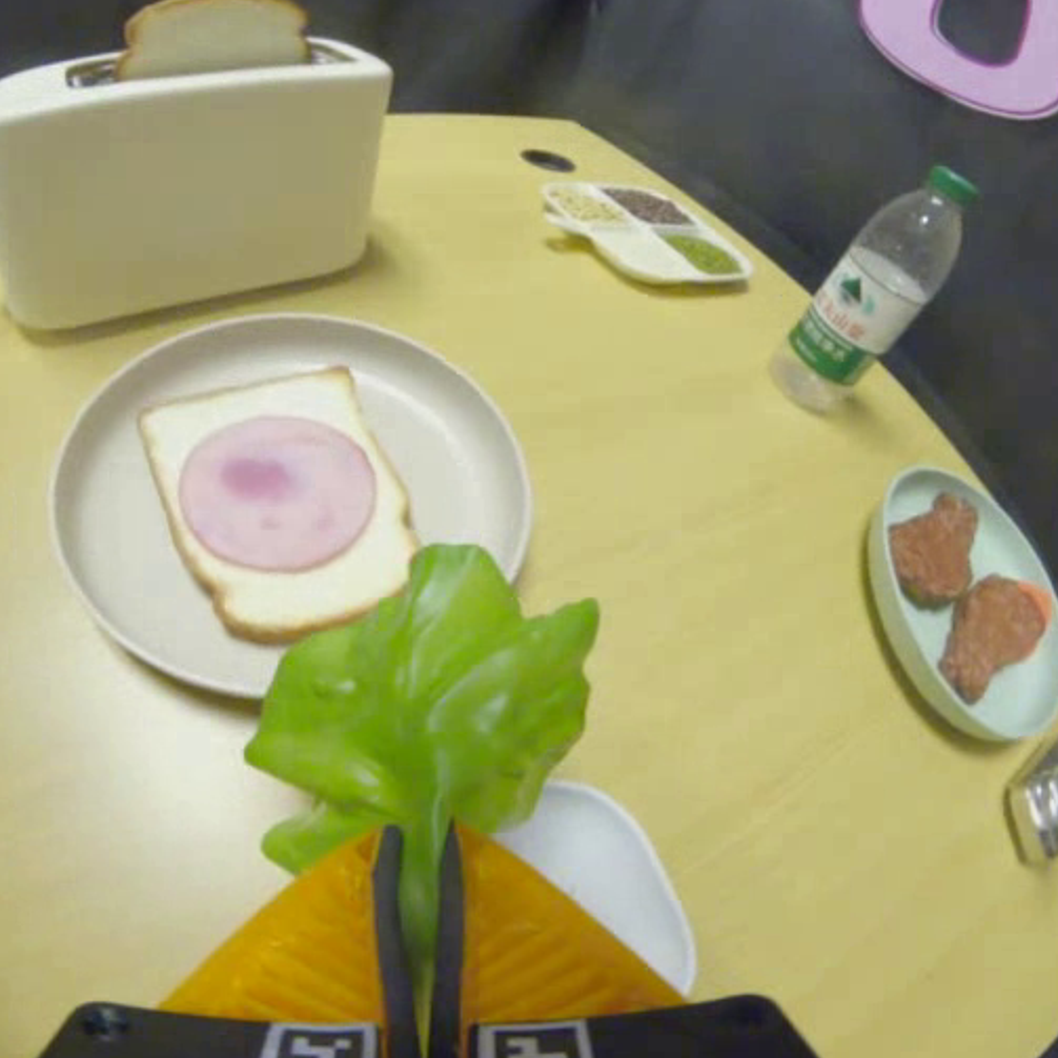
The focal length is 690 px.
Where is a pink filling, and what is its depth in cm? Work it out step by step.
Pixel: (276, 480)
Opposite edges: (179, 494), (375, 494)
Size in the image = 375 - 179 = 196 px
Physical size ≈ 8.2 cm
Distance = focal length * physical size / size in the image = 690 * 8.2 / 196 = 28.9 cm
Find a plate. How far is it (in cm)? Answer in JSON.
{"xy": [436, 423], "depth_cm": 33.1}
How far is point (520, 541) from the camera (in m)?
0.279
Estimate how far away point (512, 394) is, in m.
0.378
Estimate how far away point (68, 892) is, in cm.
20.6
